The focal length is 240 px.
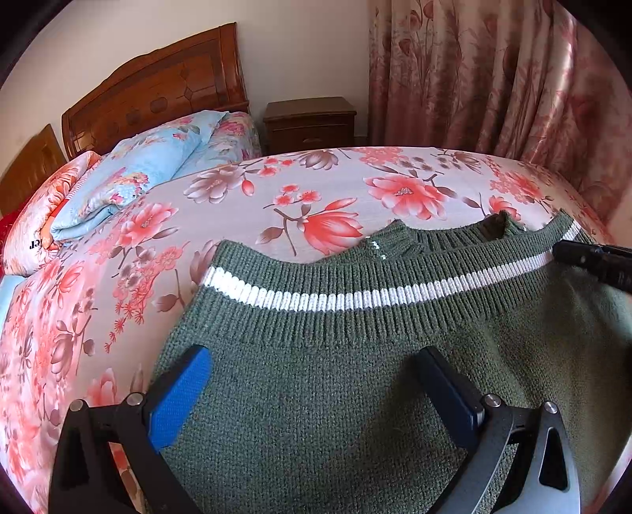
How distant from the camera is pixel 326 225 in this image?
19.8 cm

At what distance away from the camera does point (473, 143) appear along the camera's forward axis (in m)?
0.51

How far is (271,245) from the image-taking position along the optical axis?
0.620ft

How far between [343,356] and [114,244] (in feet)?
0.91

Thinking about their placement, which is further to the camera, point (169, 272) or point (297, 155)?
point (297, 155)

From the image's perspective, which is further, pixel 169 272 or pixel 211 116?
pixel 211 116

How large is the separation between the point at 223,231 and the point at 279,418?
15.9 centimetres

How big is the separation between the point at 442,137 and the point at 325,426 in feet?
2.89

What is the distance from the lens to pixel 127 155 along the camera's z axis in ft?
2.00

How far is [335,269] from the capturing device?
153 mm

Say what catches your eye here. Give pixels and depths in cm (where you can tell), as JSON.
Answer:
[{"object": "floral bed", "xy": [277, 198], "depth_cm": 22.5}, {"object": "green sweater", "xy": [336, 395], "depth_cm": 11.1}, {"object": "headboard", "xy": [158, 87]}, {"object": "folded blue quilt", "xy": [158, 166], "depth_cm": 59.8}]

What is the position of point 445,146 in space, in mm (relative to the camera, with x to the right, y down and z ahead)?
(430, -423, 628)

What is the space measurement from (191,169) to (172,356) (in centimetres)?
80.7

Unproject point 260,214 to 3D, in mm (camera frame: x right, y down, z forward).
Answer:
(-49, -56, 213)

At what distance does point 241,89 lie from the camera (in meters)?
1.04

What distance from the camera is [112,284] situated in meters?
0.18

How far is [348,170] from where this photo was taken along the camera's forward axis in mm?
249

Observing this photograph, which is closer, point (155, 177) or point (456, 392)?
point (456, 392)
